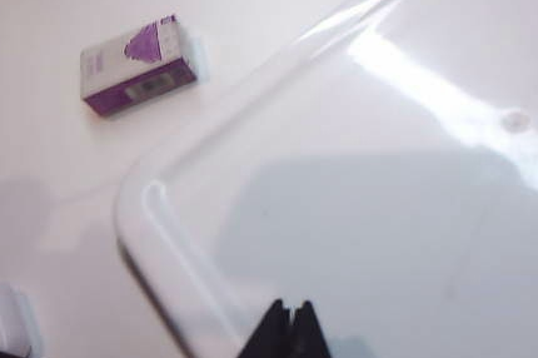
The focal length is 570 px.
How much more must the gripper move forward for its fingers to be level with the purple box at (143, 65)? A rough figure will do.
11 inches.
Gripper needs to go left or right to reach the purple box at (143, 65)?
left
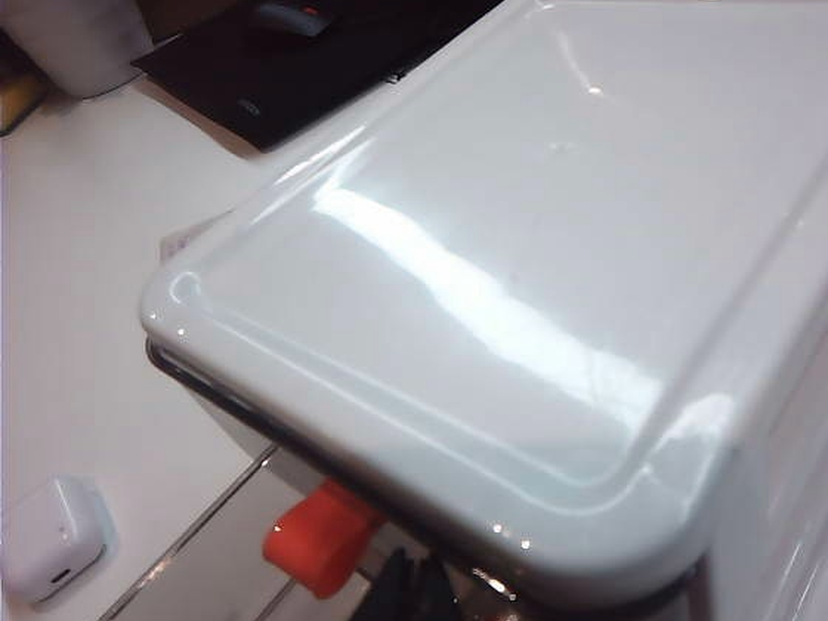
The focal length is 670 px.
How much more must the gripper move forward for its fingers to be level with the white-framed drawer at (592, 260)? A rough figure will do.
2 inches.
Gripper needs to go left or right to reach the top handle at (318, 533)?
left
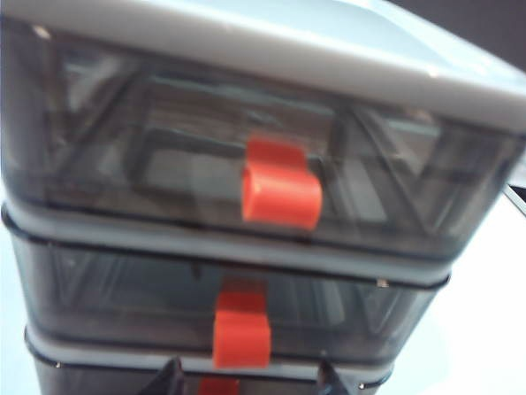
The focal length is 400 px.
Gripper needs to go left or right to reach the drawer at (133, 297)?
left
